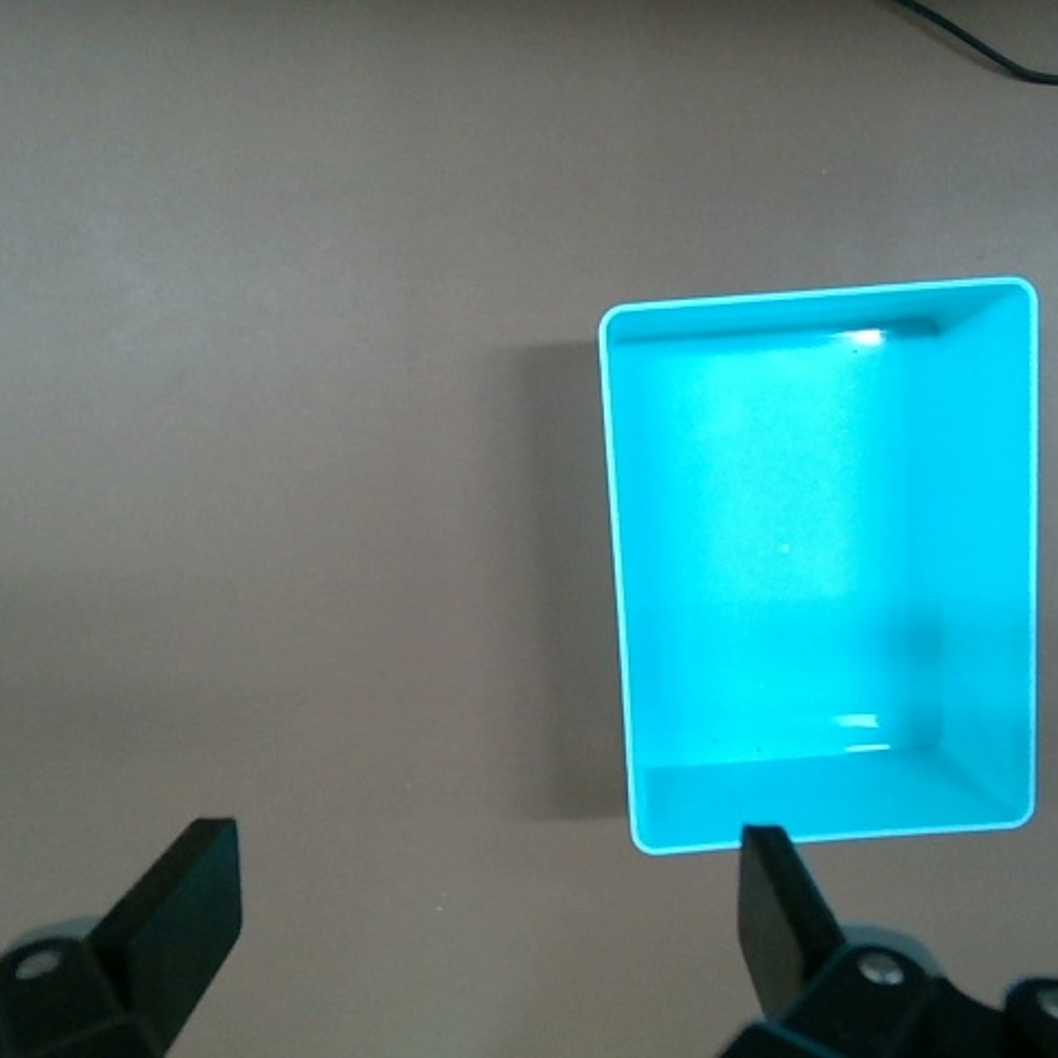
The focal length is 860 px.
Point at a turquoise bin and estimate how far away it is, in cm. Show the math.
Location: (825, 450)
Edge pixels: (616, 578), (1034, 552)
Apparent span = sqrt((1034 - 616)^2 + (578 - 552)^2) = 419 px
True span ≈ 25.3 cm
Distance from the camera = focal length * true span / apparent span = 860 * 25.3 / 419 = 51.9 cm
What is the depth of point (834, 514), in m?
0.581
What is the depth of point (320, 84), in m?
0.546
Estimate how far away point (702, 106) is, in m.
0.548
